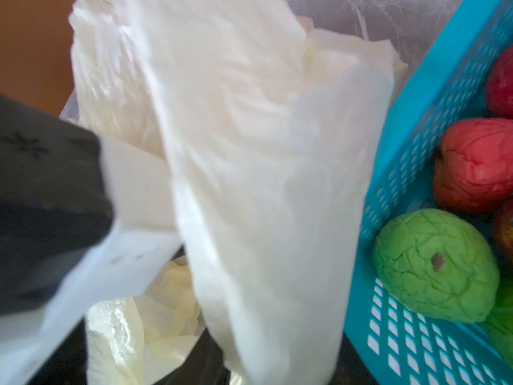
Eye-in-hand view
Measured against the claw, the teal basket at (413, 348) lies right.
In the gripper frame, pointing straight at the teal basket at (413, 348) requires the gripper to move down.
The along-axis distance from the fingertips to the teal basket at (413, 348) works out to 0.3 in.
